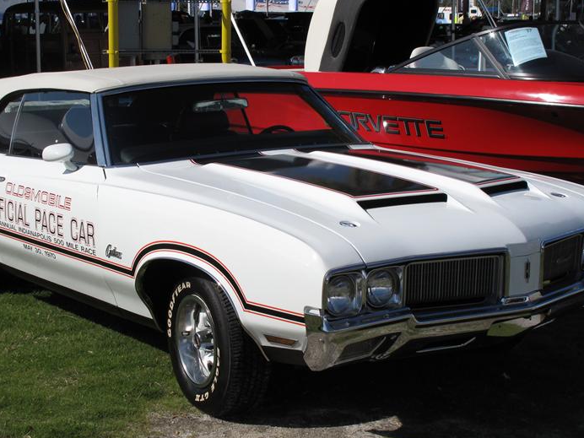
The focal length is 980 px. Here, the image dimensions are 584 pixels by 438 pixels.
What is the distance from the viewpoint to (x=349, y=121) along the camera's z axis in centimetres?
836

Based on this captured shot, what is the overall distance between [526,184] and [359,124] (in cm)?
380

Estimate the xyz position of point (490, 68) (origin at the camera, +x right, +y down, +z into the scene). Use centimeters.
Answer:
(156, -118, 779)

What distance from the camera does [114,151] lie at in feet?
15.8

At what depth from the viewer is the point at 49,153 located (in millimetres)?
4786

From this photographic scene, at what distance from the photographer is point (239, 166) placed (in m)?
4.68

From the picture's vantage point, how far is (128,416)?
4.27 meters

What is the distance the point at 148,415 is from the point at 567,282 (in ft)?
6.30

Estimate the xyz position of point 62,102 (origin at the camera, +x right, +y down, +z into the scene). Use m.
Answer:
(-1.24, -0.63, 5.28)

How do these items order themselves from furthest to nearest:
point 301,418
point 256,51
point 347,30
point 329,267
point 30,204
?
point 256,51, point 347,30, point 30,204, point 301,418, point 329,267

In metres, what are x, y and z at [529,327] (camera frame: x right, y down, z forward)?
(0.98, 0.44, 4.09)

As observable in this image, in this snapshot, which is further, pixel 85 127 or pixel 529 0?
pixel 529 0

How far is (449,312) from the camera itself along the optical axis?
388 cm

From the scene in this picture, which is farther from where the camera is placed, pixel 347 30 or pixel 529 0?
pixel 529 0

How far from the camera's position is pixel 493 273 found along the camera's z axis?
397cm

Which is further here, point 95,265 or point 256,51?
point 256,51

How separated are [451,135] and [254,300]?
419 cm

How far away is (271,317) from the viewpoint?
3735mm

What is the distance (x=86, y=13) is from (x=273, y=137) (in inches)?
550

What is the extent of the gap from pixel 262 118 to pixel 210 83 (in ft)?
1.10

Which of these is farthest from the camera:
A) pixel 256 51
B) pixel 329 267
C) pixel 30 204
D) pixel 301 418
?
pixel 256 51

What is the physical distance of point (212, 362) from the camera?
422 cm

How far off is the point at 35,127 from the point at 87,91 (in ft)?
1.86
